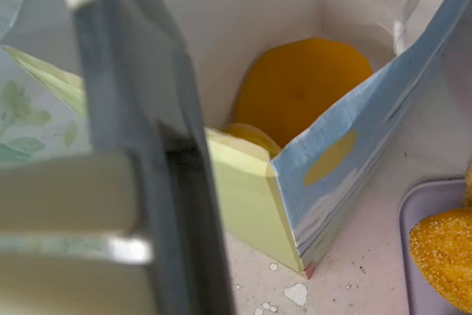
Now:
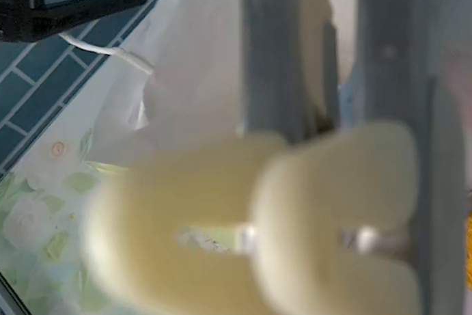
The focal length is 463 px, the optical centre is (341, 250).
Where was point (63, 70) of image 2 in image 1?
out of view
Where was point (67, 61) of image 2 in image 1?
out of view
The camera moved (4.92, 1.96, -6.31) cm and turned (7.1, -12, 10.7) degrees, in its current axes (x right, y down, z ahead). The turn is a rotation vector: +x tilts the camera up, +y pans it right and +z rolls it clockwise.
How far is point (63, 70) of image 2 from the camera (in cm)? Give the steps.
Same point in image 1: out of view, so can't triangulate
Depth ≈ 65.9 cm
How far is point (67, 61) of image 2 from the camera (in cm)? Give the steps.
Same point in image 1: out of view, so can't triangulate
Depth ≈ 65.7 cm
